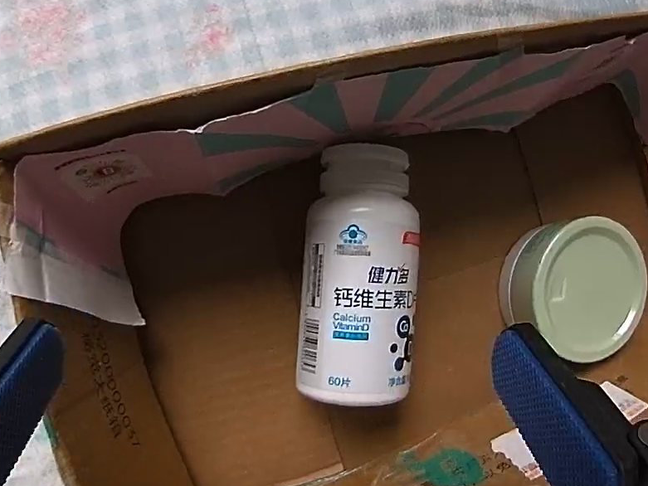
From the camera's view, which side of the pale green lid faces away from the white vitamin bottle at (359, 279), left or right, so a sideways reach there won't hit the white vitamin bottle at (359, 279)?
Right.
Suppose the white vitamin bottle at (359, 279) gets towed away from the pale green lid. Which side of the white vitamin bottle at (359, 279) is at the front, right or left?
Left.
